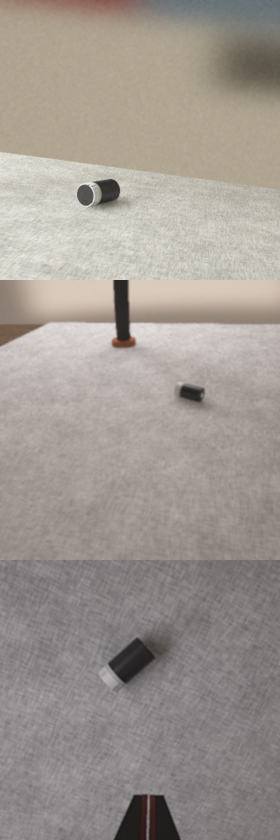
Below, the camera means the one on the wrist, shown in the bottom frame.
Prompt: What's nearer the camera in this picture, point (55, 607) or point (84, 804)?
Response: Point (55, 607)

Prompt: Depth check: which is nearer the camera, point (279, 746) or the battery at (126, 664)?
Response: The battery at (126, 664)

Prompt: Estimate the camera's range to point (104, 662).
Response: 43.8 cm

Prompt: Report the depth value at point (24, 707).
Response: 44.8 cm

